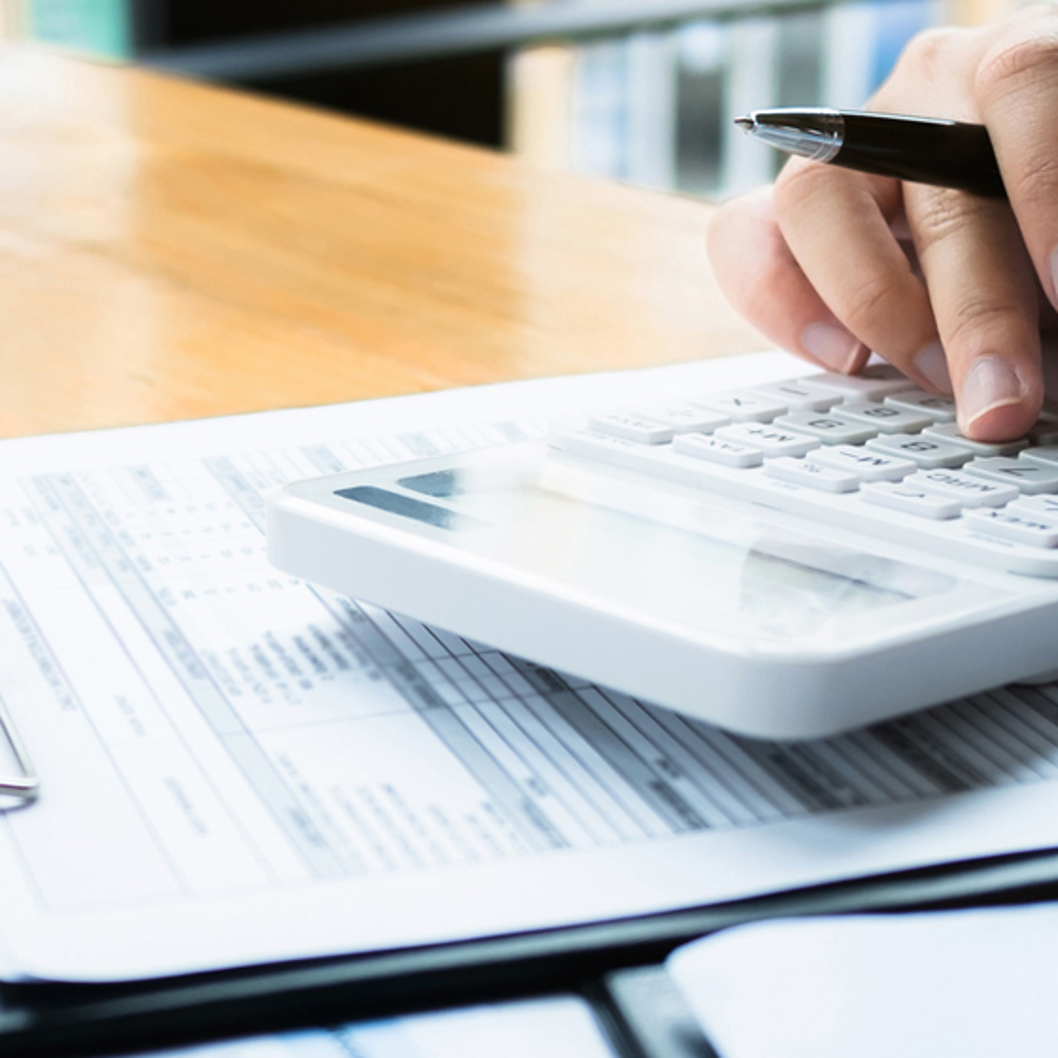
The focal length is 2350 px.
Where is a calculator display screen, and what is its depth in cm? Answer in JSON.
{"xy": [658, 548], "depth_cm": 39.1}
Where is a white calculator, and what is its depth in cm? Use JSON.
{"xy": [828, 545], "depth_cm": 40.1}
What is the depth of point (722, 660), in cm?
33.8
